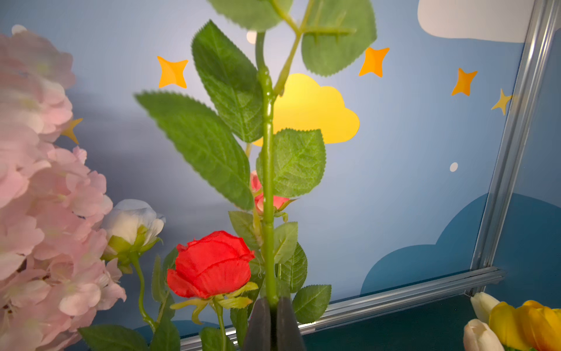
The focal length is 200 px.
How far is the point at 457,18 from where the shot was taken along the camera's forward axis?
16.21 inches

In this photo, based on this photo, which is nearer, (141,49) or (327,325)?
(141,49)

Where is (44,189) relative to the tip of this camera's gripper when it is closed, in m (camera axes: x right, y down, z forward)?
(-0.159, -0.049, 0.038)

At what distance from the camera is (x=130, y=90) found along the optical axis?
323 millimetres

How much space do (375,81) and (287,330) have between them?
47.2 centimetres

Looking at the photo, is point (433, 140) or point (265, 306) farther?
point (433, 140)

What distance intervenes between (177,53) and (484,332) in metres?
0.549

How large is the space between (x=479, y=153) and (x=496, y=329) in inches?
18.78

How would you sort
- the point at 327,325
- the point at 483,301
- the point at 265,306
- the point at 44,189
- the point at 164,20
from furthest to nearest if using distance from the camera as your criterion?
the point at 327,325 → the point at 164,20 → the point at 483,301 → the point at 44,189 → the point at 265,306

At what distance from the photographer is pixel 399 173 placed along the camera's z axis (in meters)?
0.487

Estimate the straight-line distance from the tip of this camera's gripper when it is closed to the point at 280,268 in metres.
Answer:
0.135

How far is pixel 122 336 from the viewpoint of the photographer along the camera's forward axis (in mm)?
160

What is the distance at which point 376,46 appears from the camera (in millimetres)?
391

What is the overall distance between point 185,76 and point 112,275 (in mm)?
296

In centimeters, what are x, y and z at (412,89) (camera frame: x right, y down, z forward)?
(29.9, -20.3, 43.3)

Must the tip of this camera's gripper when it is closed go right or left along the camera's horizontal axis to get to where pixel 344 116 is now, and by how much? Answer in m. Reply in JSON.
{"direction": "right", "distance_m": 0.141}

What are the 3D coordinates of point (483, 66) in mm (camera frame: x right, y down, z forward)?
(478, -264, 455)

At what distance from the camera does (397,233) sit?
1.766 ft

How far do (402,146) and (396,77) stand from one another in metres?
0.144

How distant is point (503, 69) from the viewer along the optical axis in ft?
1.541

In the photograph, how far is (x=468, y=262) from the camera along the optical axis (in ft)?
2.072

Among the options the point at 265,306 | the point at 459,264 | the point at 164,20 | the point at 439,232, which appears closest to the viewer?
the point at 265,306

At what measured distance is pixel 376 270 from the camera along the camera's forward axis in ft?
1.818

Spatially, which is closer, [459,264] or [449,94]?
[449,94]

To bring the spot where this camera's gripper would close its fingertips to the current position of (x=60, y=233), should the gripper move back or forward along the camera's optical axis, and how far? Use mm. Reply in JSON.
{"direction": "forward", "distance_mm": 49}

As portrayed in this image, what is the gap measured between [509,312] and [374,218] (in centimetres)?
28.0

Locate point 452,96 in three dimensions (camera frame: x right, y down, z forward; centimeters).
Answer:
(41.0, -20.0, 45.9)
